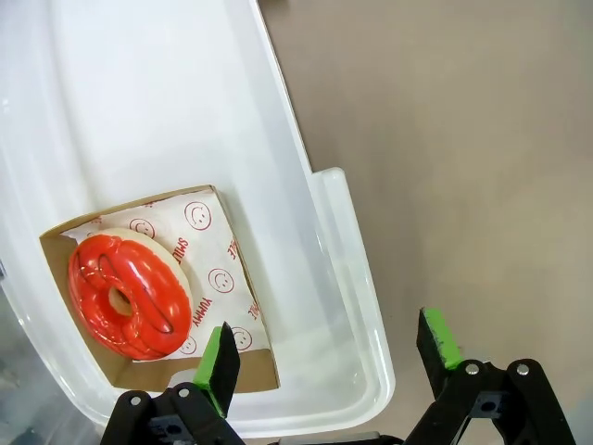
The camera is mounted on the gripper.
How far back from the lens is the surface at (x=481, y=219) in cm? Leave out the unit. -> 20.0
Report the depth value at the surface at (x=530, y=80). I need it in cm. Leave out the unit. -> 17.3
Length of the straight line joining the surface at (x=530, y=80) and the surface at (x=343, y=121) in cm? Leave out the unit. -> 14.2
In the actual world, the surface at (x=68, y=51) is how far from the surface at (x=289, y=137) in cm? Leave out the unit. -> 15.0
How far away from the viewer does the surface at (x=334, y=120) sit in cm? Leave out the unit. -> 17.9
